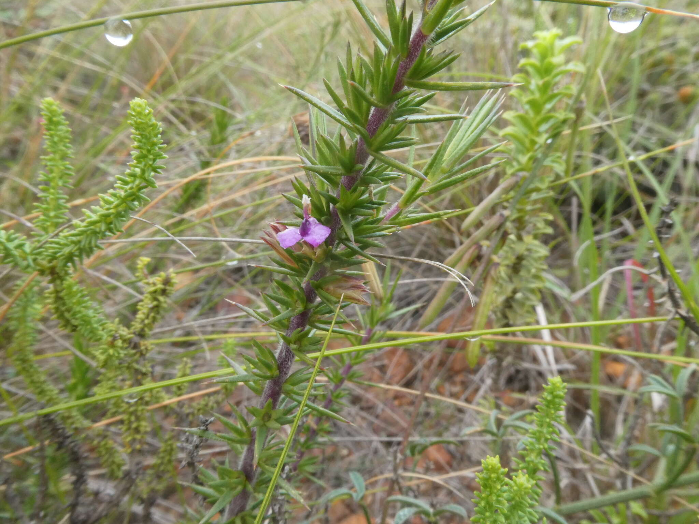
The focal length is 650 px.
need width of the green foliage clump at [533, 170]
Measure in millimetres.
About 19 mm.
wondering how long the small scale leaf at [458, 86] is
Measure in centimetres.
About 2.3 cm.
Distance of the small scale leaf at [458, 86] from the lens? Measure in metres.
About 0.132 m.
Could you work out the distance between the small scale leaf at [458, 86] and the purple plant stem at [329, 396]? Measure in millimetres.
About 109 mm.
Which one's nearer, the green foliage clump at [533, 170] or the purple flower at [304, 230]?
The purple flower.
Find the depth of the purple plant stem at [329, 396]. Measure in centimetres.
About 20.3 cm.
